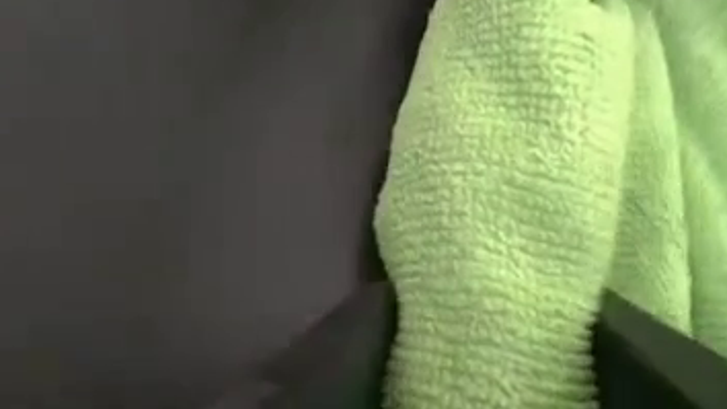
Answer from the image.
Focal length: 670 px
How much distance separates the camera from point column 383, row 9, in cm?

about 11.0cm

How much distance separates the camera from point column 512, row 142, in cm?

about 9.5cm

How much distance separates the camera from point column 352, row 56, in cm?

about 10.7cm

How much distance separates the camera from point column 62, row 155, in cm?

about 9.3cm

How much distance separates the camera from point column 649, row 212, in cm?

about 11.0cm

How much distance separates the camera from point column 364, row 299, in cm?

about 9.7cm

